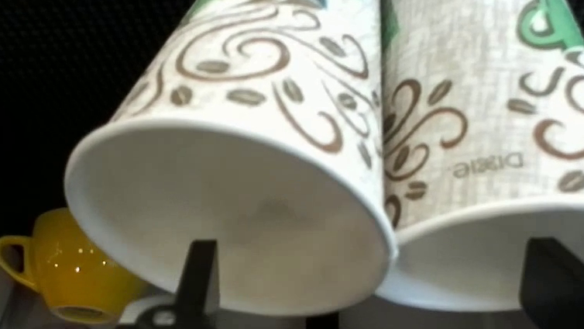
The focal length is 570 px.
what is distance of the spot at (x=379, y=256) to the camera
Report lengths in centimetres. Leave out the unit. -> 14
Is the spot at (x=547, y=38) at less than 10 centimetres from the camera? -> No.
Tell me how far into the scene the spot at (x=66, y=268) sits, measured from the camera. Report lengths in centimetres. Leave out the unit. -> 38
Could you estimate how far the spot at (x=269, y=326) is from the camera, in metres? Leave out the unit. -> 0.45
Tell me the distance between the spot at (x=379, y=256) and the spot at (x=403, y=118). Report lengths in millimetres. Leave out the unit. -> 48
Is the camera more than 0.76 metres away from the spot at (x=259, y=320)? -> No.
